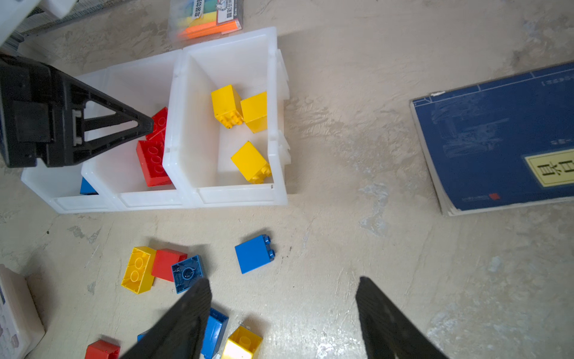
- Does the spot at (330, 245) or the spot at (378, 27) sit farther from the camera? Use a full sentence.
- In terms of distance to the camera, between the spot at (330, 245) and the spot at (378, 27) the larger belongs to the spot at (378, 27).
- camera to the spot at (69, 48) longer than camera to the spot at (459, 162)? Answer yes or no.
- Yes
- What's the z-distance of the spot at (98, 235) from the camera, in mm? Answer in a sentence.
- The distance from the camera to the spot at (98, 235) comes out to 324 mm.
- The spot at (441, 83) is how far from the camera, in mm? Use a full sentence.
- In camera coordinates, the spot at (441, 83) has a depth of 244 mm.
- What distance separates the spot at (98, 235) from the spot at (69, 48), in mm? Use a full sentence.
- The direct distance between the spot at (98, 235) and the spot at (69, 48) works out to 423 mm.
